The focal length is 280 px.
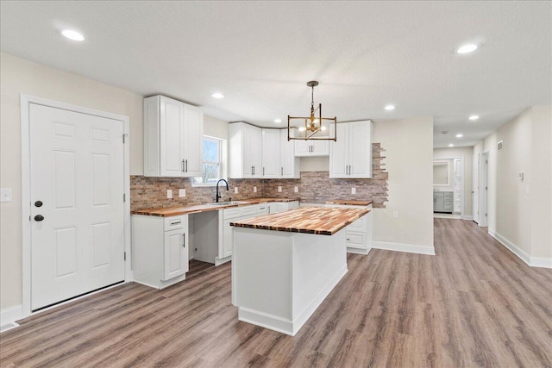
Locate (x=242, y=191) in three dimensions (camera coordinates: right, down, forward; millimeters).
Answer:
(-680, 159, 5777)

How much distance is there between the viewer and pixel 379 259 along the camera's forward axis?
4.55m

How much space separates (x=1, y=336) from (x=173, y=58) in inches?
108

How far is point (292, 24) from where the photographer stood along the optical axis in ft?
6.66

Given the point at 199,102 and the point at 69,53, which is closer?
the point at 69,53

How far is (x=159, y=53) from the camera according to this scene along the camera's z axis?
2.49 metres

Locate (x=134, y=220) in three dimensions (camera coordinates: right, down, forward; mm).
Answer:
(-1779, 454, 3539)

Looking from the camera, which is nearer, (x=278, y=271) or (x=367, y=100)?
(x=278, y=271)

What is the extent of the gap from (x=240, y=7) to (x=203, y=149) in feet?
11.1

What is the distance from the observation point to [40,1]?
5.81 ft

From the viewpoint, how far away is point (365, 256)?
4758 millimetres

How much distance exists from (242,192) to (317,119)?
3.20m

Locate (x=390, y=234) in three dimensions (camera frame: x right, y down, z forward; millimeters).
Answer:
(2112, 940, 5215)

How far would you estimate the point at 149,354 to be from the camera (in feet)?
6.75

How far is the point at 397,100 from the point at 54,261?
4.49 metres

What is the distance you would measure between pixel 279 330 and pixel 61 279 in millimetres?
2287

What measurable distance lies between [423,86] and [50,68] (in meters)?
4.02

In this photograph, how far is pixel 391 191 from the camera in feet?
17.2

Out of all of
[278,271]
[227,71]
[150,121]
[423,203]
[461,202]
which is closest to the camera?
[278,271]

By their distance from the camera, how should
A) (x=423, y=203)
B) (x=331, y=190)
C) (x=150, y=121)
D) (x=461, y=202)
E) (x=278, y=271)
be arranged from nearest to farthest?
(x=278, y=271)
(x=150, y=121)
(x=423, y=203)
(x=331, y=190)
(x=461, y=202)

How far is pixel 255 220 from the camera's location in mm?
2652

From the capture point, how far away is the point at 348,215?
293cm

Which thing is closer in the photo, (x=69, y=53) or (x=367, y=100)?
(x=69, y=53)
